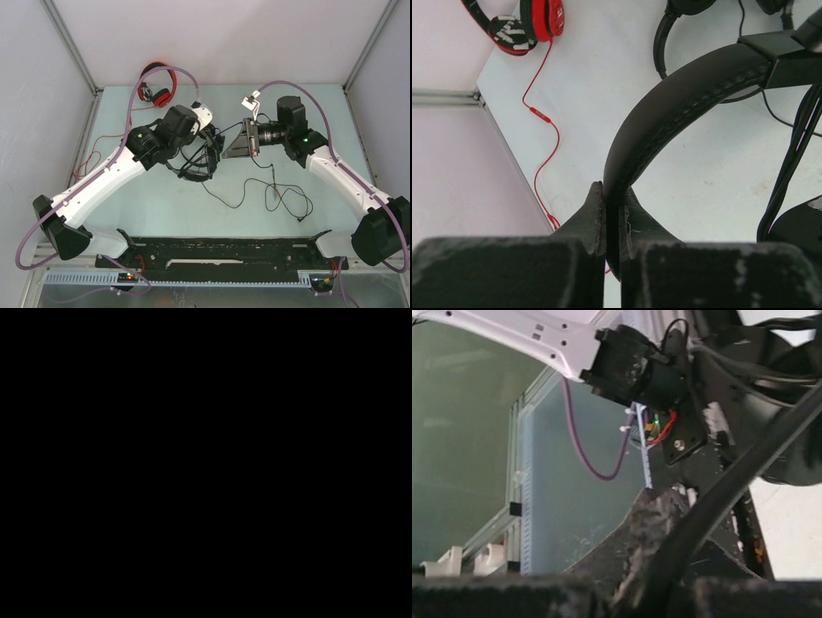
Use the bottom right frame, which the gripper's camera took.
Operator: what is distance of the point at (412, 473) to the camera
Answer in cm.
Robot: 166.5cm
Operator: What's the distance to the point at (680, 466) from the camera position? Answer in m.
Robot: 0.565m
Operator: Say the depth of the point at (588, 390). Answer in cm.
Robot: 83.0cm
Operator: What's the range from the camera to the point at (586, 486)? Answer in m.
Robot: 0.752m
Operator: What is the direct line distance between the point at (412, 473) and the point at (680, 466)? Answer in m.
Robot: 1.362m
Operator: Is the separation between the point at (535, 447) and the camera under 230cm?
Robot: yes
